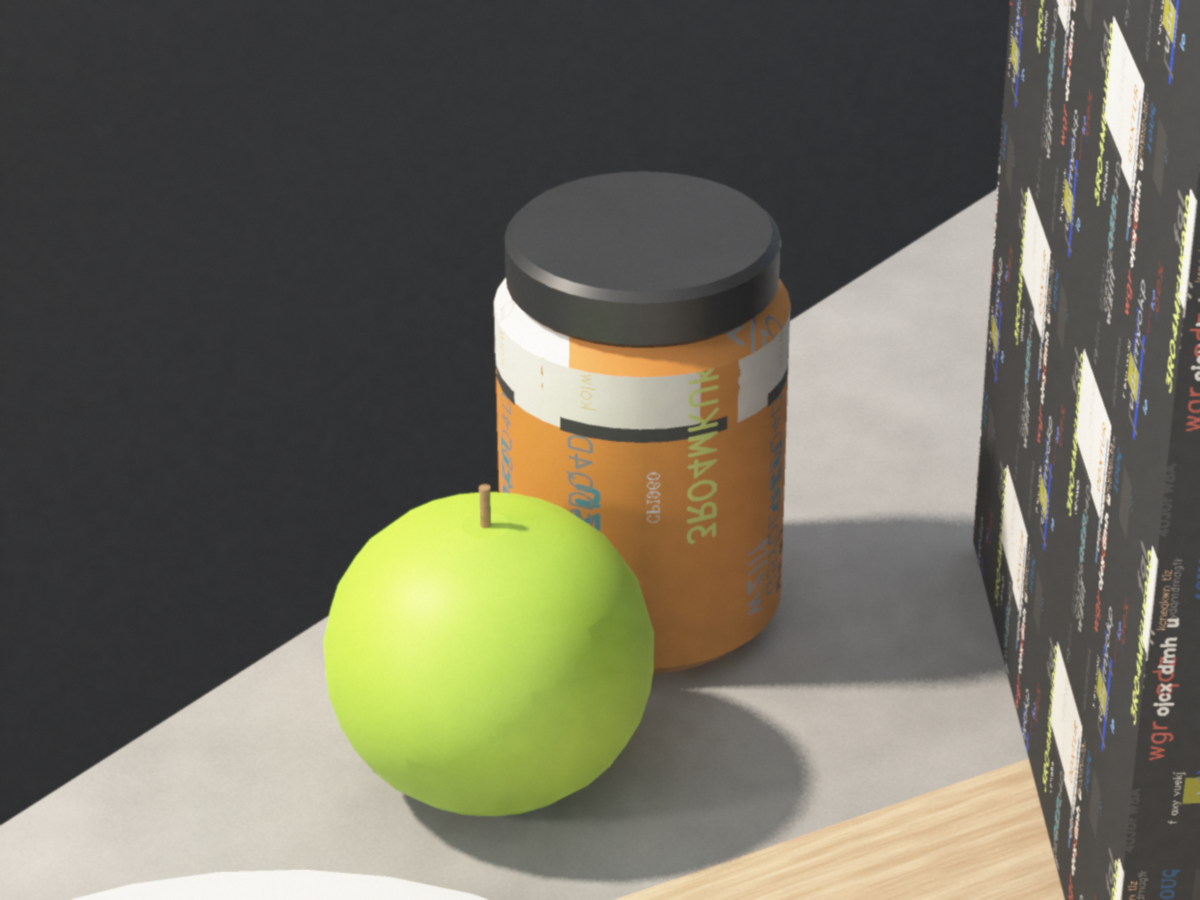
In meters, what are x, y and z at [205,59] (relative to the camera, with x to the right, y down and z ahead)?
(-0.132, -0.131, 1.030)

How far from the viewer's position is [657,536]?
2.419ft

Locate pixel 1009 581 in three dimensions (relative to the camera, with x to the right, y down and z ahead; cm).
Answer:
(10.1, 3.2, 75.6)

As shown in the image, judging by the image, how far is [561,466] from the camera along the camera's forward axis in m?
0.734

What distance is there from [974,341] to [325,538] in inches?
13.59

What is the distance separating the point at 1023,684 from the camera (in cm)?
73.9

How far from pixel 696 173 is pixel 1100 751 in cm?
67.0

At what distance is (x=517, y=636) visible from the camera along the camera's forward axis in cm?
67.6

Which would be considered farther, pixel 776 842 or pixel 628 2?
pixel 628 2

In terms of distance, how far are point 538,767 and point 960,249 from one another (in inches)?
12.94

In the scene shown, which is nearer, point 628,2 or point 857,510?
point 857,510

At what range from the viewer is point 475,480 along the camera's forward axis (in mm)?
1235

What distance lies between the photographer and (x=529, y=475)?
29.26 inches

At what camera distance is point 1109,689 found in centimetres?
63.2

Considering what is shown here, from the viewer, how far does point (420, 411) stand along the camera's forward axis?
1190mm

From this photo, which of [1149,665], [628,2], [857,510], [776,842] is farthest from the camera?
[628,2]

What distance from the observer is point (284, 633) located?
117.0 centimetres

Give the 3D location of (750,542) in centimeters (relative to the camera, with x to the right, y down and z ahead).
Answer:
(3.7, 2.3, 75.2)

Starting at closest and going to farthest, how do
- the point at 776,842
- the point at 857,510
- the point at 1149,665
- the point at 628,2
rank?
the point at 1149,665, the point at 776,842, the point at 857,510, the point at 628,2

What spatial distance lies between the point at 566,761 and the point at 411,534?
6.2 centimetres

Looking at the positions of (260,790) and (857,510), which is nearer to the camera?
(260,790)

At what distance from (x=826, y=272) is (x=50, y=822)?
73.7cm

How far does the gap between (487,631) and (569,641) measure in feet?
0.061
